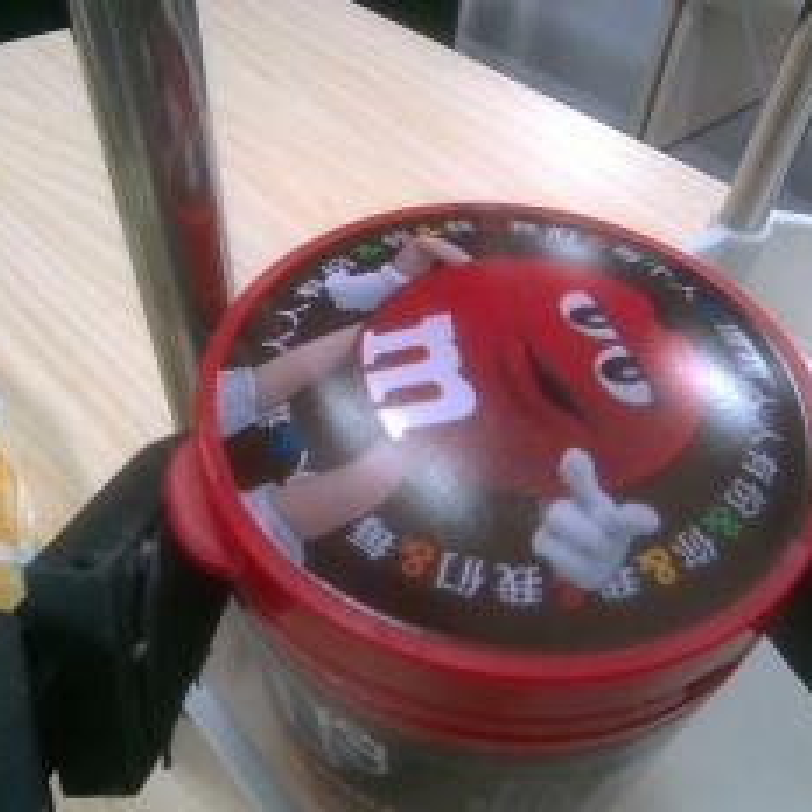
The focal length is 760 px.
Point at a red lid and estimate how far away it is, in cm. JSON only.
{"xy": [512, 453], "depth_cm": 7.3}
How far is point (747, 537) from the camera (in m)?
0.069
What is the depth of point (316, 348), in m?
0.080
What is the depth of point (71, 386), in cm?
25.8
